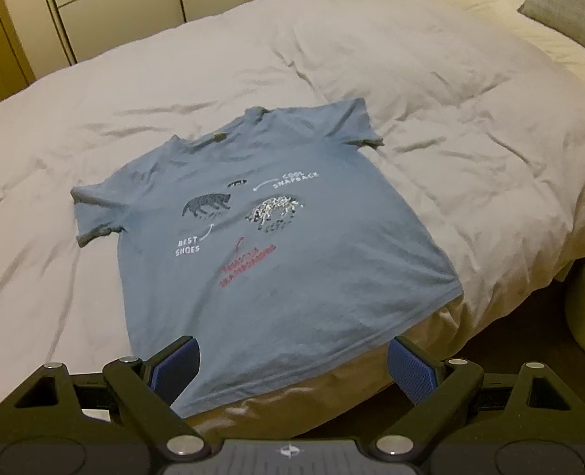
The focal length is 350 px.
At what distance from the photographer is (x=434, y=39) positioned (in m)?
0.867

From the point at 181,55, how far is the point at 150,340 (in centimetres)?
95.4

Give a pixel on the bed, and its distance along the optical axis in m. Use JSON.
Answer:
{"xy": [459, 140], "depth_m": 0.689}

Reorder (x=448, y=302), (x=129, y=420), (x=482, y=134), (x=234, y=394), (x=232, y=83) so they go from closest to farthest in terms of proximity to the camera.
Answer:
(x=129, y=420) < (x=234, y=394) < (x=448, y=302) < (x=482, y=134) < (x=232, y=83)

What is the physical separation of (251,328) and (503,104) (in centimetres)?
80.8

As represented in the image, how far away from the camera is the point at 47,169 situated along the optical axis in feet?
2.251

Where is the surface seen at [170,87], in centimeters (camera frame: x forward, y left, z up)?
(87.0, 33.4, 42.0)

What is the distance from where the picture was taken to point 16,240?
1.862ft

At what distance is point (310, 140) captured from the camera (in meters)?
0.698

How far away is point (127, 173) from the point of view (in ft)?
2.161

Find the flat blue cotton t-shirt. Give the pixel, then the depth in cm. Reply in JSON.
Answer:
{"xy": [275, 244], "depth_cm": 51.5}

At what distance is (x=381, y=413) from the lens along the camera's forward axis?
2.585 ft

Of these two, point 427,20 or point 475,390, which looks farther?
point 427,20

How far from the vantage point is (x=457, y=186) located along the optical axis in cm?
59.6

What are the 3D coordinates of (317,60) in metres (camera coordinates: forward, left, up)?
(0.861, -0.067, 0.476)

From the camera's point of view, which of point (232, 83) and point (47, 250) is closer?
point (47, 250)

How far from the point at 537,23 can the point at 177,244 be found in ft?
4.171

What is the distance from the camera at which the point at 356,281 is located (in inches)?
18.63

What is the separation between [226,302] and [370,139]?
445mm
